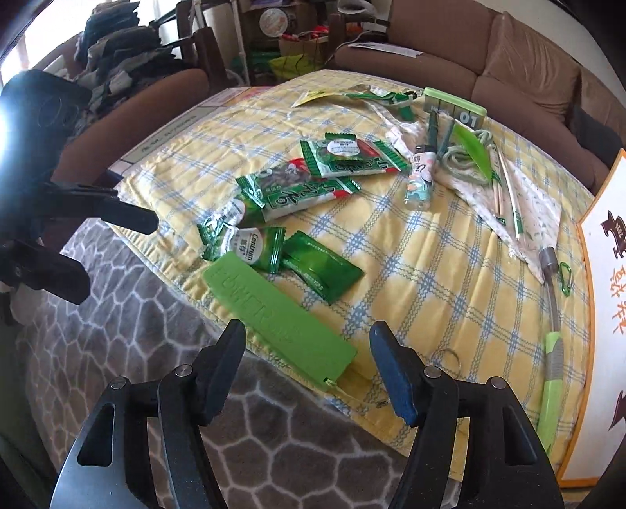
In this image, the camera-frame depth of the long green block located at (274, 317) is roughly 118 millimeters.
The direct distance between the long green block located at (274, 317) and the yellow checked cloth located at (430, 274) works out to 105 millimeters.
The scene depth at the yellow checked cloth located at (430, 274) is 146 millimeters.
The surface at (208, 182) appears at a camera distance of 215 millimeters.
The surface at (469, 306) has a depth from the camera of 133 millimeters.
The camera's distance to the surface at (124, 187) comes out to 231 millimeters.
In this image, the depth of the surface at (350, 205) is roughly 183 millimeters.
